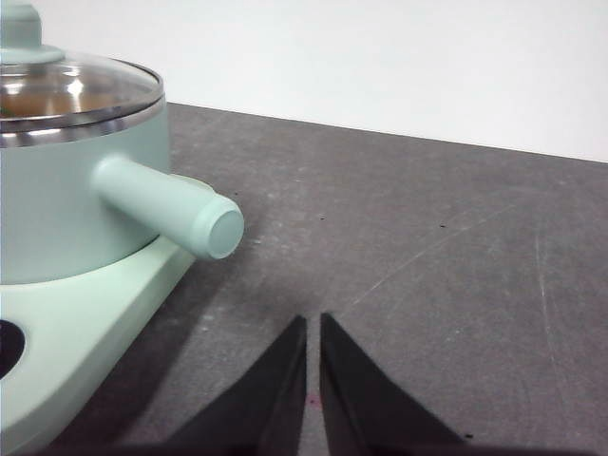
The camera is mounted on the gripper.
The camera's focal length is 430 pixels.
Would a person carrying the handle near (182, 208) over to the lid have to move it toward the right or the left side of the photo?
Left
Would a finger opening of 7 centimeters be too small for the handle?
No
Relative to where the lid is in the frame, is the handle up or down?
Down
